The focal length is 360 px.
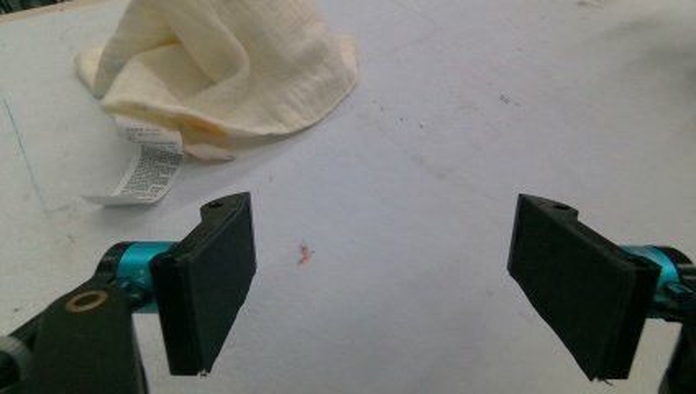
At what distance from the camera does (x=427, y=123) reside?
0.240 meters

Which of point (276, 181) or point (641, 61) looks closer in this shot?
point (276, 181)

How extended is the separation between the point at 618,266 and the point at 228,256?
3.18 inches

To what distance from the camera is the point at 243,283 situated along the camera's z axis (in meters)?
0.093

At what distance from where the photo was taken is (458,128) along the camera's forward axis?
0.778 feet

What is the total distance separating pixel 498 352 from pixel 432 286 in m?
0.037

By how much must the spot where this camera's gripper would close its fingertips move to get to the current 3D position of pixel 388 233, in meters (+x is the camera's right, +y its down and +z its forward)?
(0.011, 0.011, 0.067)

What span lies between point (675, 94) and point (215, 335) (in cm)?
36.1

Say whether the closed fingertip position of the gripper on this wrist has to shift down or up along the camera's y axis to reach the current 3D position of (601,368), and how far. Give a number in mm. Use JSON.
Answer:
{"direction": "down", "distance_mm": 26}

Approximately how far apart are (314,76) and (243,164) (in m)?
0.077

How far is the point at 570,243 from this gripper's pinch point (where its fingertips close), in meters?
0.053

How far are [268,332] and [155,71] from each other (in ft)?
0.572

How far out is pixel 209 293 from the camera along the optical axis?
7.3cm

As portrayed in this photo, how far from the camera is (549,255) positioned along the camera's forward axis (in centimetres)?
8.6

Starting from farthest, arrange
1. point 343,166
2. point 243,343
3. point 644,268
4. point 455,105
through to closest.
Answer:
point 455,105, point 343,166, point 243,343, point 644,268

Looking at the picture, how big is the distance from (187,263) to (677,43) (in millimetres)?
455

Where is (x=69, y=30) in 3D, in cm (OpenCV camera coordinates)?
(-24.4, -14.6, 30.9)

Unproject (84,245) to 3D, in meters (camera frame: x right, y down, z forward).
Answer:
(-0.127, 0.023, 0.170)

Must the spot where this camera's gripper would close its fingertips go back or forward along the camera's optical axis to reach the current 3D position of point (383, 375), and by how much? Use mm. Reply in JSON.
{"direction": "forward", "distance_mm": 23}

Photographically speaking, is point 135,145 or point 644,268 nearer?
point 644,268

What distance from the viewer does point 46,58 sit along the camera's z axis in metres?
0.279

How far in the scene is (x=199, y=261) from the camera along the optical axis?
0.228ft

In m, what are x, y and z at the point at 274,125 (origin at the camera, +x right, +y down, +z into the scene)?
(-0.047, -0.046, 0.227)

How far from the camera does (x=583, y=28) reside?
1.139ft

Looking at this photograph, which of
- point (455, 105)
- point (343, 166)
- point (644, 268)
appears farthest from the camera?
point (455, 105)

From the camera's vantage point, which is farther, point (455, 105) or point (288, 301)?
point (455, 105)

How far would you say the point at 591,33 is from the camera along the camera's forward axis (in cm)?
34.0
